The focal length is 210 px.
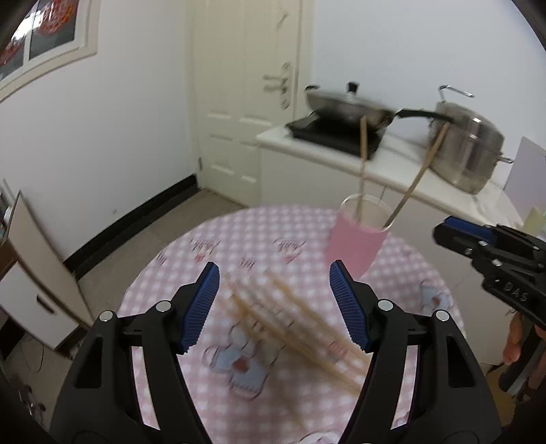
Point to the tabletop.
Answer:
(214, 402)

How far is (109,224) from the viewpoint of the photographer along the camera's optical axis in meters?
1.195

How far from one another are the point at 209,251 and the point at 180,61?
152.6 centimetres

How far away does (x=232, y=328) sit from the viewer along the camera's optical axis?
9.66 inches

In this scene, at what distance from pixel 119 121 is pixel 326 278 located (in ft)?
4.776

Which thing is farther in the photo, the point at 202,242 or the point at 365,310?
the point at 202,242

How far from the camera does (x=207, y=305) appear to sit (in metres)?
0.093

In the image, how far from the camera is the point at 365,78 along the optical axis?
72.7 cm

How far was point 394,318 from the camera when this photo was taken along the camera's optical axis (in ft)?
0.209

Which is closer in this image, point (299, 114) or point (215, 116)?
point (299, 114)

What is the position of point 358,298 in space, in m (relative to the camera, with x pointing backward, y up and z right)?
(-0.081, -0.038, 0.037)

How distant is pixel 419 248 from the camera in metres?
0.484

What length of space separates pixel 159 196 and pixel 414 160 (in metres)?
1.683

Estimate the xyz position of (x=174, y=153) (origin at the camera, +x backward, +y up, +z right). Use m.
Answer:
(-1.506, 0.451, -0.797)

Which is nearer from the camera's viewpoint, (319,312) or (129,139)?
(319,312)

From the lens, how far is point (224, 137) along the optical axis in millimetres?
1379

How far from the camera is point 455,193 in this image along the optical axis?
44.0 centimetres

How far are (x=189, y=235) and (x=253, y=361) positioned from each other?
0.846 feet
